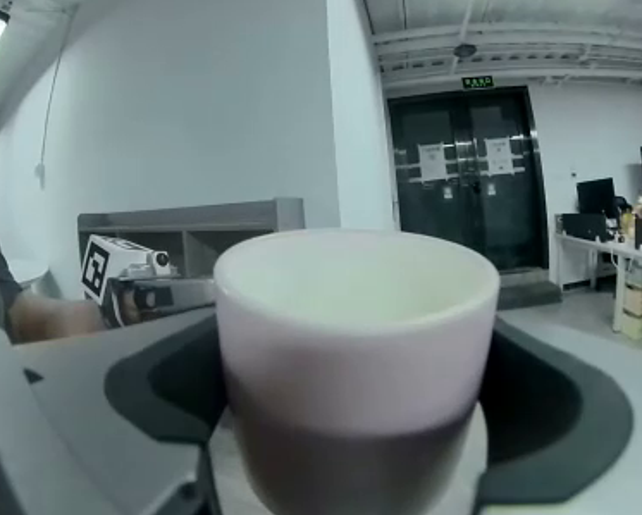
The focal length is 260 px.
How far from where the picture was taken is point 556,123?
2.22 meters

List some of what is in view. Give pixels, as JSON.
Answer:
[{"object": "cup", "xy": [353, 367]}]

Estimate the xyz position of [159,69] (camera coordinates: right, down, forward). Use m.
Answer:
(-0.646, -0.659, 0.744)

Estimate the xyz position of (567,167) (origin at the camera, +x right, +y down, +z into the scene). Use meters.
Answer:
(3.113, -0.938, 2.312)

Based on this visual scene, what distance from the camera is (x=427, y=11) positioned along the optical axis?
1409 mm

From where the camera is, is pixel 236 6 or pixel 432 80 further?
pixel 432 80

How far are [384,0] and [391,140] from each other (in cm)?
185.8

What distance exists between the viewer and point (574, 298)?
234.5 centimetres

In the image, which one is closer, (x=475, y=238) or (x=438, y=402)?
(x=438, y=402)

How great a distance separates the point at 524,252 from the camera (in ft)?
9.23

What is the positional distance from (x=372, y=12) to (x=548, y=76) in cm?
257.8

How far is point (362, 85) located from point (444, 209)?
2512 mm

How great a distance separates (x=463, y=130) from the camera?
2740 millimetres

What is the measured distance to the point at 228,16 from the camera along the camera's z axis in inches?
24.17

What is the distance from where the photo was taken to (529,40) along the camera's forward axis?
1.34 m

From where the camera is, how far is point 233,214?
0.67 meters

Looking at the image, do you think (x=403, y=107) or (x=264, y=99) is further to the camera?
(x=403, y=107)

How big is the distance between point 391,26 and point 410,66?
0.83m
